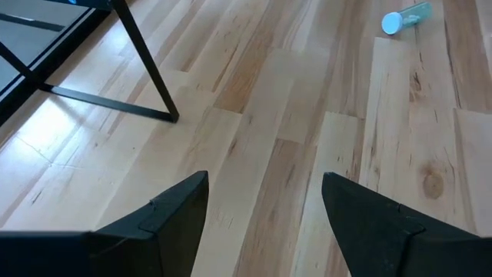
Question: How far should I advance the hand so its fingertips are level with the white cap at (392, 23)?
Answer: 26.2 cm

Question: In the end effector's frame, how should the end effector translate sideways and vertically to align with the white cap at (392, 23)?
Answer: 18.0 cm right and 8.9 cm up

